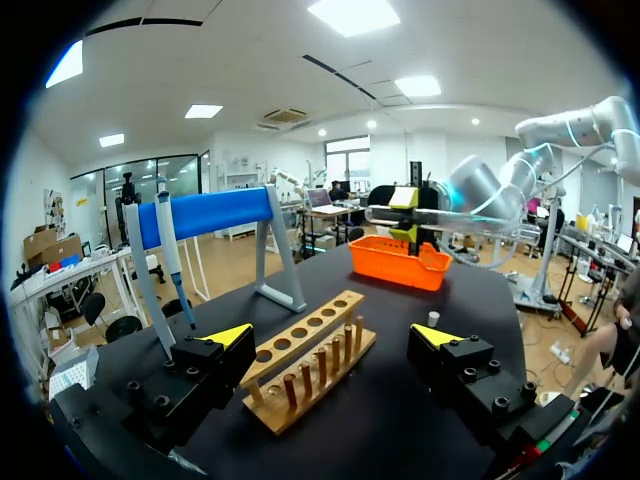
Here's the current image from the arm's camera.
1. Estimate how far point x=228, y=243 lies from point x=312, y=99 in the physical scene. Tell me briefly.
Between point x=312, y=99 and point x=228, y=243, the distance is 3.19 meters.
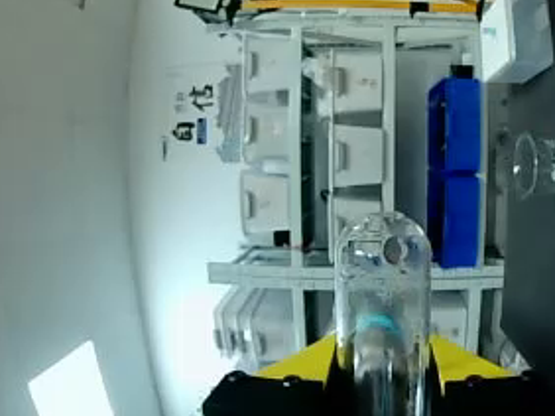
2. Estimate how far point x=73, y=208 lies from point x=132, y=413 in the physical scene. Tell me briefly.
Between point x=132, y=413 and point x=73, y=208, the distance is 1.47 meters.
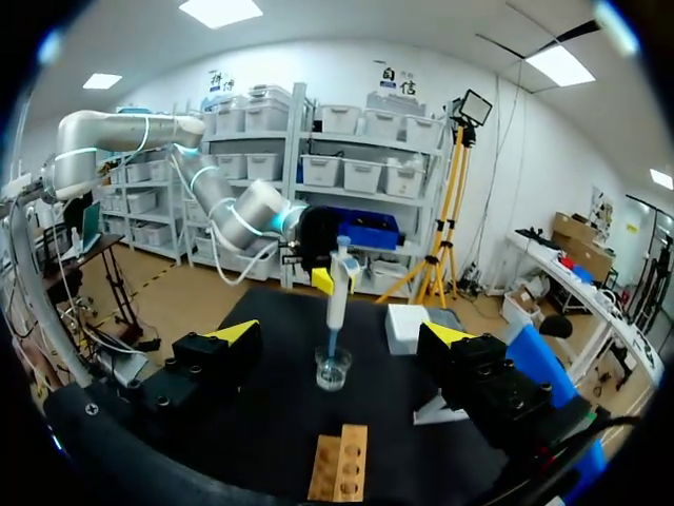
3. Estimate how far the pipette located at x=338, y=285 lies from point x=309, y=414 in the physical scene. Tell me briefly.
Between point x=309, y=414 and the pipette located at x=338, y=285, the distance is 0.26 meters.
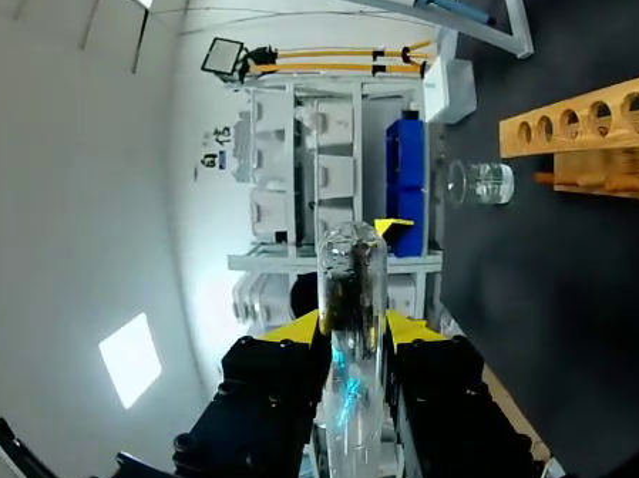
4. Estimate how far point x=315, y=110 lies from point x=346, y=87 in the physical scene. Tell me briefly.
Between point x=346, y=87 and point x=315, y=110, the distance is 0.60 meters.
